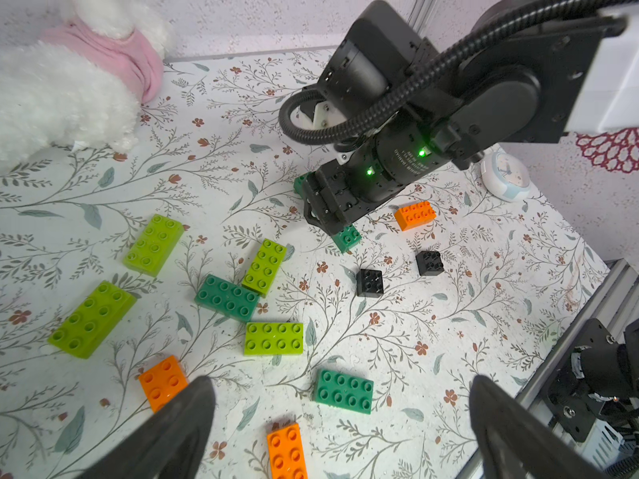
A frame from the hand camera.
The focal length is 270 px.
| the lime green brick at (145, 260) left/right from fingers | 0.22 m to the left |
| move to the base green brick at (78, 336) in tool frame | 0.25 m to the left / 0.11 m down / 0.12 m forward |
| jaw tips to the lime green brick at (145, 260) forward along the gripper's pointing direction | 0.19 m |
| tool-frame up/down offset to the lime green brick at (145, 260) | 0.07 m down |
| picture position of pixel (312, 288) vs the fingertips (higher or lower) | higher |
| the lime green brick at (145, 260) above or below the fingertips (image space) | above |
